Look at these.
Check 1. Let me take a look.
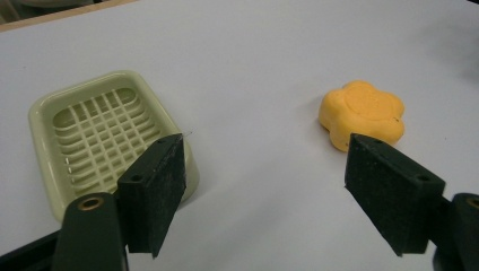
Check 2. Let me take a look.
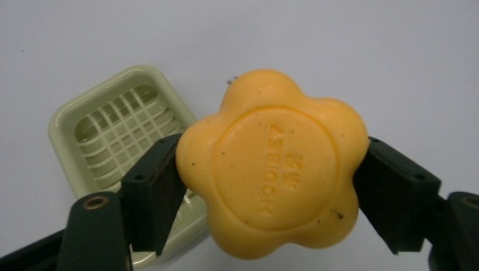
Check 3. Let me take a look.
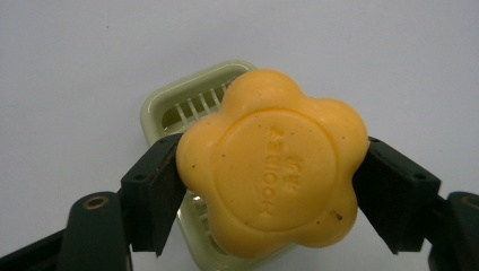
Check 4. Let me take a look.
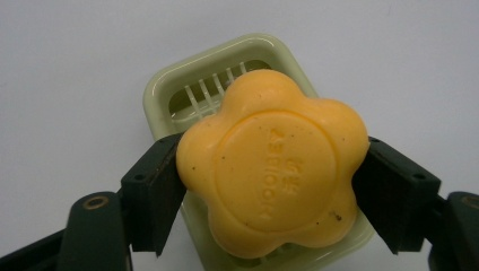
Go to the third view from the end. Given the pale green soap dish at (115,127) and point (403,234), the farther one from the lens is the pale green soap dish at (115,127).
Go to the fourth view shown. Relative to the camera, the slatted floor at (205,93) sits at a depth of 0.146 m.
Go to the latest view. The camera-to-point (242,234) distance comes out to 0.071 m.
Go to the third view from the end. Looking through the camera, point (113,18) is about 0.232 m away.
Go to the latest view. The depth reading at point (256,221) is 0.071 m.
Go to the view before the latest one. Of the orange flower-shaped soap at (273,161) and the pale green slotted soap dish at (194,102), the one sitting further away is the pale green slotted soap dish.
